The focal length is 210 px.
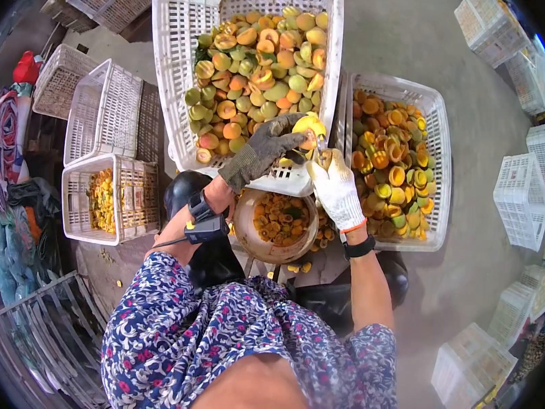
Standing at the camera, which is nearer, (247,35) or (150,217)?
(247,35)

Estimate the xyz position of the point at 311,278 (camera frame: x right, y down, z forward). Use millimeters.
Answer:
(172, 324, 867)

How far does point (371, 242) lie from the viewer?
32.7cm

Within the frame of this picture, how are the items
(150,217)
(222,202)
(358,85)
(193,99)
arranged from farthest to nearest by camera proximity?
(150,217)
(358,85)
(193,99)
(222,202)

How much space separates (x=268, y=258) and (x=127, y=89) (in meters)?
1.122

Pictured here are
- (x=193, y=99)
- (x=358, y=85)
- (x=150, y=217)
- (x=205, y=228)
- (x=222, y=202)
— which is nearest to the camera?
(x=205, y=228)

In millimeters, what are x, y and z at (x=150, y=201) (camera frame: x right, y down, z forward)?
(-587, -15, 891)

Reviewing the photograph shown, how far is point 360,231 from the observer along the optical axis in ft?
1.061

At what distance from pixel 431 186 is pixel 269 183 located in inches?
21.96

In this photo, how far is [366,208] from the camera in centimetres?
60.7

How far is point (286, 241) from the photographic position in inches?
33.17

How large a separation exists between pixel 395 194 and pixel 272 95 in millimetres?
445

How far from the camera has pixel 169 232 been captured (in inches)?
13.24

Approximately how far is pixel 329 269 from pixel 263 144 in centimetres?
70.9

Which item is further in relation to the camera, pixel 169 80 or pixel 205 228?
pixel 169 80

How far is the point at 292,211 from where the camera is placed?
81.6 cm

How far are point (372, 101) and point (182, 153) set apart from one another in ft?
1.992

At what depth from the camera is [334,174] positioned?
0.328 meters

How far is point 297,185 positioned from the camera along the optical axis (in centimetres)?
51.8

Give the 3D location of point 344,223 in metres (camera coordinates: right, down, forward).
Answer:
(0.117, 0.032, 0.328)

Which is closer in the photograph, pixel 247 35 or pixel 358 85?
pixel 247 35

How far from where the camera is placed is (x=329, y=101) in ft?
1.092

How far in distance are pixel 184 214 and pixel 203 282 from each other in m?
0.193
